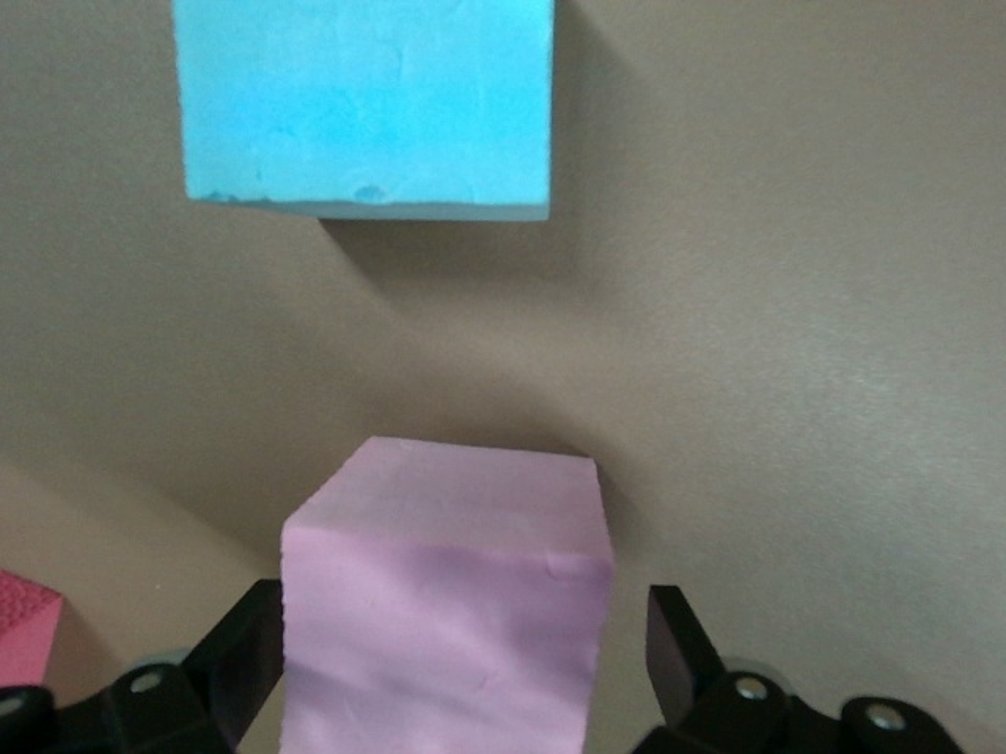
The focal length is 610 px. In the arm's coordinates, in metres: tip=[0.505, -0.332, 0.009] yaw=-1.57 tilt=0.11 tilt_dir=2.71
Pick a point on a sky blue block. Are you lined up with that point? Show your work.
Sky blue block: pixel (330, 109)
Where the gripper would land: (469, 613)
Error right in the picture ~ -0.013 m
Error up in the picture ~ 0.118 m
Picture right, in the arm's axes = (cos(yaw), sin(yaw)) = (cos(-1.57), sin(-1.57)) = (0.001, -1.000)
Picture up, in the arm's axes = (-sin(yaw), cos(yaw)) = (1.000, 0.001)
Move = error right * picture right + error up * picture up = -0.013 * (0.001, -1.000) + 0.118 * (1.000, 0.001) = (0.118, 0.013) m
Target = tip + move = (0.505, -0.332) + (0.118, 0.013) = (0.623, -0.319) m
Length of the move = sqrt(0.118**2 + 0.013**2) = 0.119 m
Lined up (within 0.02 m)? 0.119 >= 0.02, so no
